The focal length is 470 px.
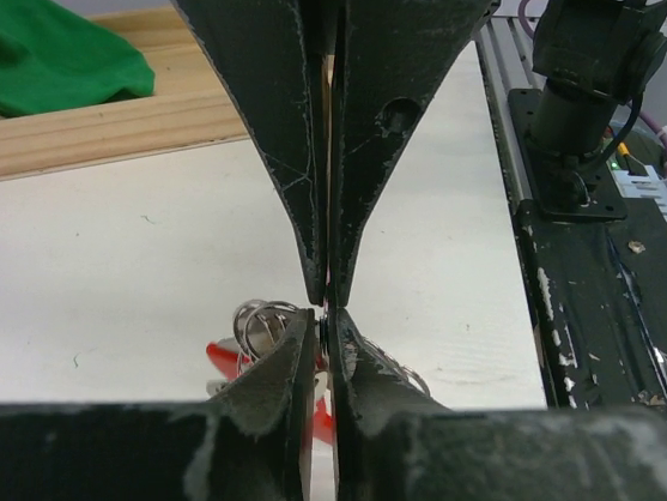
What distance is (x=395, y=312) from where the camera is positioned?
1.082 ft

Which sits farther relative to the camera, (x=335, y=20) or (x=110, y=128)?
(x=110, y=128)

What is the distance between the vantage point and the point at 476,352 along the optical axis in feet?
1.010

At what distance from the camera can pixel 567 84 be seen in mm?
378

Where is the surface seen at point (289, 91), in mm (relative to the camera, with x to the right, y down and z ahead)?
(-8, -29, 87)

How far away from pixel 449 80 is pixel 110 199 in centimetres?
39.0

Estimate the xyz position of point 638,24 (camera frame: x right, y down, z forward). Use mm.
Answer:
(204, -151, 313)

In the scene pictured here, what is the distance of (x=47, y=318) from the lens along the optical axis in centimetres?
33.0

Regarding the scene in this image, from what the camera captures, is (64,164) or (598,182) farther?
(64,164)

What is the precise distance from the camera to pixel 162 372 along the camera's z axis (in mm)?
301

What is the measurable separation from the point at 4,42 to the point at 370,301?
1.469 ft

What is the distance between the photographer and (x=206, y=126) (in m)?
0.449

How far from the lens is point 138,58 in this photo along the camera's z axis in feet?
1.782

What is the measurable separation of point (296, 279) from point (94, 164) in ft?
0.809

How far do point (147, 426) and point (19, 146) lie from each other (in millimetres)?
480

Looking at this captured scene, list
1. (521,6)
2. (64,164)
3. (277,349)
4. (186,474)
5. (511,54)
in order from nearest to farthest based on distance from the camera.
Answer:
1. (186,474)
2. (277,349)
3. (64,164)
4. (511,54)
5. (521,6)

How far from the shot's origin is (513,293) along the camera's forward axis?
341 mm

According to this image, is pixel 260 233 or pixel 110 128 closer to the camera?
pixel 260 233

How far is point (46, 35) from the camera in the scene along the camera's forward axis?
1.723 ft

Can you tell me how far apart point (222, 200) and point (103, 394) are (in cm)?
18.6

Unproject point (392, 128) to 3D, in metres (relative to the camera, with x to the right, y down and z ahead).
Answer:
(0.012, -0.025, 0.095)

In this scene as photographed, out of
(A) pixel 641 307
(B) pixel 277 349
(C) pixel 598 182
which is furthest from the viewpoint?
(C) pixel 598 182

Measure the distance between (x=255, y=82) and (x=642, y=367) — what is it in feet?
1.042
